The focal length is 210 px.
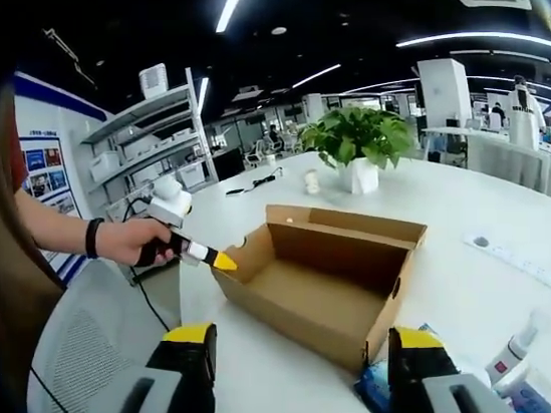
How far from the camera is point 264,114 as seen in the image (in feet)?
20.40

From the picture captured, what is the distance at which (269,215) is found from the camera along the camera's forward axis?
453 millimetres

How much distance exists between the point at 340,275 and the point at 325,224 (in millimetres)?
184

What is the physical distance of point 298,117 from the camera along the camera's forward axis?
6292 mm

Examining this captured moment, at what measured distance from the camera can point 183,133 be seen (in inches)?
122.07

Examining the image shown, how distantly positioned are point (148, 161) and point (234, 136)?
13.519 feet

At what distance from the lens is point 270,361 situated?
23.3 cm

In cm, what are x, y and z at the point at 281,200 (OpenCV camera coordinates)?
(2.3, -2.1, 82.5)

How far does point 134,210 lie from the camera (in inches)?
77.05

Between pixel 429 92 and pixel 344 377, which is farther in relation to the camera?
pixel 429 92

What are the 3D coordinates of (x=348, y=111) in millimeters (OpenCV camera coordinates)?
(209, -291, 565)

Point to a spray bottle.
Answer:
[511, 353]

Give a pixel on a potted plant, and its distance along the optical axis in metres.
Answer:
(356, 146), 0.610 metres

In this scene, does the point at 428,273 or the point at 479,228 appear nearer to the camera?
the point at 428,273

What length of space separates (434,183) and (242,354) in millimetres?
790

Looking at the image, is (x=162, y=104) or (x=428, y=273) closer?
(x=428, y=273)

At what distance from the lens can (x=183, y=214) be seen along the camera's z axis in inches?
12.52

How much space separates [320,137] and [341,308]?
543 mm

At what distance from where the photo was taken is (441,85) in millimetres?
3345
